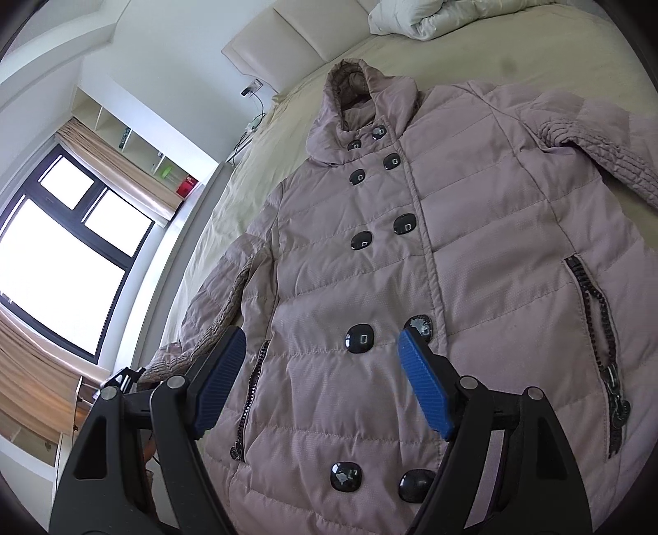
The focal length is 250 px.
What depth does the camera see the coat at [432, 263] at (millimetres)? 204 millimetres.
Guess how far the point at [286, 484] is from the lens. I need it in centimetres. 16.4 centimetres.
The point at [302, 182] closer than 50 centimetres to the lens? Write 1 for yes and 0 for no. 1
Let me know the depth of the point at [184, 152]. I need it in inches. 69.6 inches.
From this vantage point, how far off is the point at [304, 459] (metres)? 0.173 metres.
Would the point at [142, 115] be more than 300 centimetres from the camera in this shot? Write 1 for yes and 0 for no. 0
